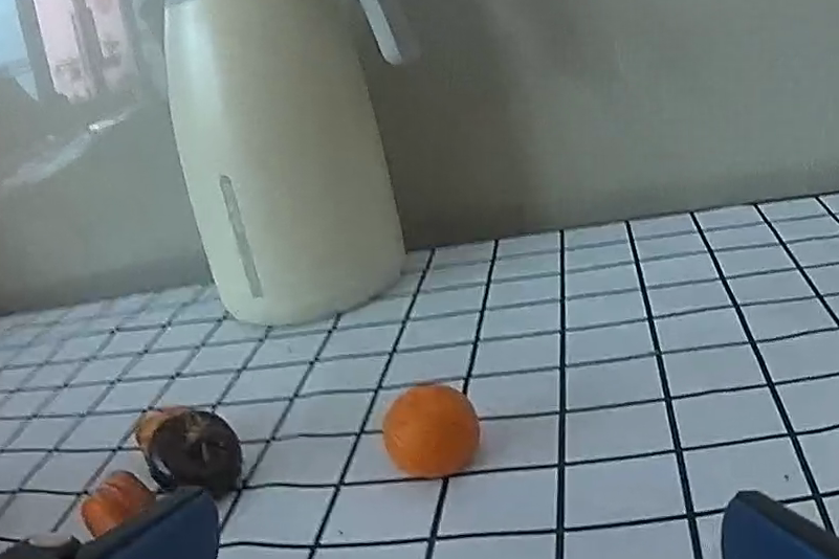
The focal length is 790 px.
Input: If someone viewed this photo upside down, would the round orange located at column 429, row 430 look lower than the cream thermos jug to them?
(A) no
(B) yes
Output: (A) no
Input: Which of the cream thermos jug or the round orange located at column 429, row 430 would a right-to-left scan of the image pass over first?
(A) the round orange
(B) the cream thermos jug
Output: (A) the round orange
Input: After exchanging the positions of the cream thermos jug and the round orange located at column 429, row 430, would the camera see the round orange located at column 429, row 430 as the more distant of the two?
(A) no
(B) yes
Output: (B) yes
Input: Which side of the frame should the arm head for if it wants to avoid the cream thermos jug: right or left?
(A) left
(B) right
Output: (B) right
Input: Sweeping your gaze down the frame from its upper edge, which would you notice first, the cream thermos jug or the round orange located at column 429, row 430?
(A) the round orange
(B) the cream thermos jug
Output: (B) the cream thermos jug
